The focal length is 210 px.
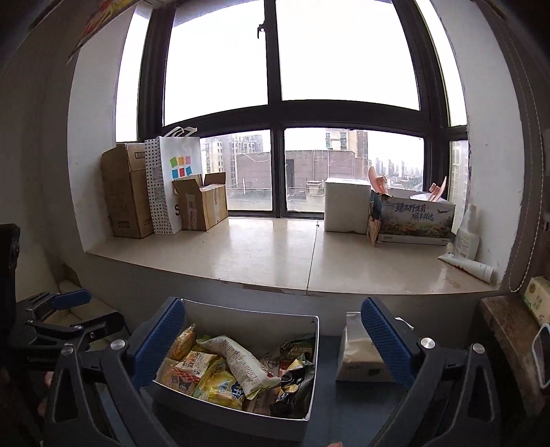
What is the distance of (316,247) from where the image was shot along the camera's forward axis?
2.069ft

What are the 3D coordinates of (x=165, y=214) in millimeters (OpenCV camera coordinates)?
(-422, -96, 768)

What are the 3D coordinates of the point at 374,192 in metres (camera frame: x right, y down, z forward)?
(0.366, -0.162, 0.671)

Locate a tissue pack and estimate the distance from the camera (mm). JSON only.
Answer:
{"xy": [361, 354], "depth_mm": 306}

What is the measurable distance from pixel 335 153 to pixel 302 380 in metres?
0.860

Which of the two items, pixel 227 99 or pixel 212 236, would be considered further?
pixel 227 99

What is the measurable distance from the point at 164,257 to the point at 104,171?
21.77 inches

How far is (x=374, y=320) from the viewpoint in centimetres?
9.4

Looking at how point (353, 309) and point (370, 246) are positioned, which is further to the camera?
point (370, 246)

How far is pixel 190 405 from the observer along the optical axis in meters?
0.217

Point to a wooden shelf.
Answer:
(508, 337)

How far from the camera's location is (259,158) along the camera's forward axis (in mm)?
931

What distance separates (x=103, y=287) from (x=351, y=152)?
4.007ft

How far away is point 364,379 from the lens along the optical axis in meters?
0.307

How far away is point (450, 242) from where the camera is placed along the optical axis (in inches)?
23.25

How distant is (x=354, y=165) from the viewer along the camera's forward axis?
84.0 cm

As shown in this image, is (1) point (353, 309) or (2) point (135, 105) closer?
(1) point (353, 309)

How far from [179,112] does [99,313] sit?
3.554ft

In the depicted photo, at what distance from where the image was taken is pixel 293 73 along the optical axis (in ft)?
2.396
